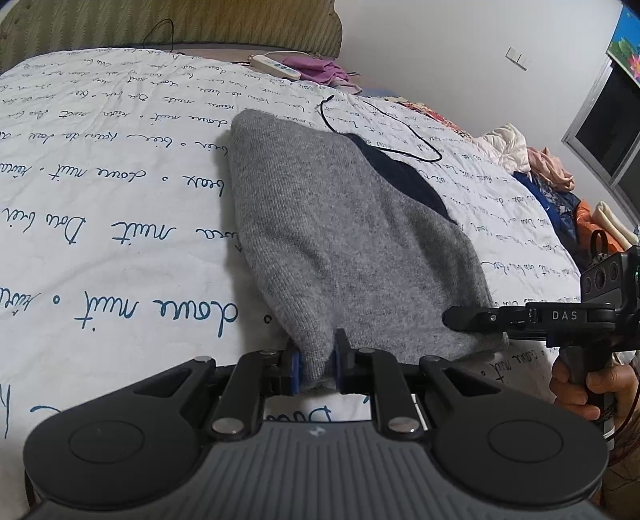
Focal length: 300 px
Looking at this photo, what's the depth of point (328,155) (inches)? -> 9.4 in
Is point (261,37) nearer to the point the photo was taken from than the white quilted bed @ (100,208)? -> no
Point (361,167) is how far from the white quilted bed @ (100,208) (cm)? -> 21.6 cm
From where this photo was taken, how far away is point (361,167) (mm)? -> 252 mm
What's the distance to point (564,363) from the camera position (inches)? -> 7.3 in
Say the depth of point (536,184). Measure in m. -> 0.830 m
